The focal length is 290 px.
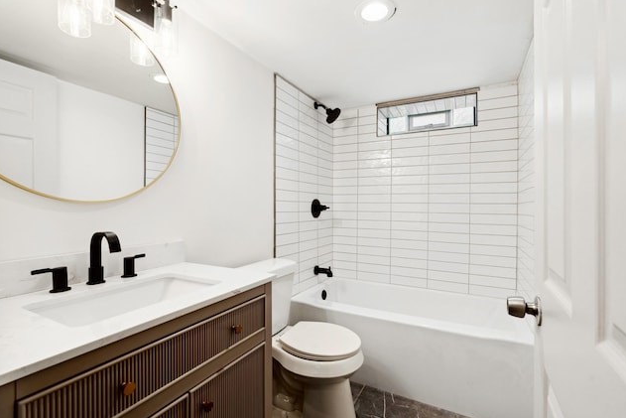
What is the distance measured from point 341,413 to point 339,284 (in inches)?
57.6

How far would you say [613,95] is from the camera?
35 cm

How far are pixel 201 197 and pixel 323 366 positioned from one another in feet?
3.62

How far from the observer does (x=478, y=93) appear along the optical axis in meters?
2.48

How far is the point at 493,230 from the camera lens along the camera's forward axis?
2.44 m

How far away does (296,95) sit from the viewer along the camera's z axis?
98.5 inches

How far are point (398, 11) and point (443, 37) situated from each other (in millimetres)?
415

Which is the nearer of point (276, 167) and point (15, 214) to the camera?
point (15, 214)

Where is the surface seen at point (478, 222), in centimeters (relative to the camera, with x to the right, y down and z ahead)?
(141, 12, 250)

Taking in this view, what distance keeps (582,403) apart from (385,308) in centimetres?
250

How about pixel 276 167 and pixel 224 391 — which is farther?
pixel 276 167

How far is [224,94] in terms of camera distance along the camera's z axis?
1.80 metres

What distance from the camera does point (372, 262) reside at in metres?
2.96

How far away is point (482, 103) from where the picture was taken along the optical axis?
2.47 m

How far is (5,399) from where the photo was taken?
1.73 ft

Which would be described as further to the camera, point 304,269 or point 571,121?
point 304,269

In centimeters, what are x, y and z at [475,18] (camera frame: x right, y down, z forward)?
(88, -102, 158)

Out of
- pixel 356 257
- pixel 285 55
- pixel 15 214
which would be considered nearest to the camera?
pixel 15 214

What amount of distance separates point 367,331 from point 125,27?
2.16 metres

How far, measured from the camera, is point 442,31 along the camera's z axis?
170cm

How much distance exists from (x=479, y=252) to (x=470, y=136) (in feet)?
3.27

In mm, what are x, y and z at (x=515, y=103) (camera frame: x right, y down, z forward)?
(1626, -845, 2355)

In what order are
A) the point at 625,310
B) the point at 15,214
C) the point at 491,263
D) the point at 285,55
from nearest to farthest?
1. the point at 625,310
2. the point at 15,214
3. the point at 285,55
4. the point at 491,263
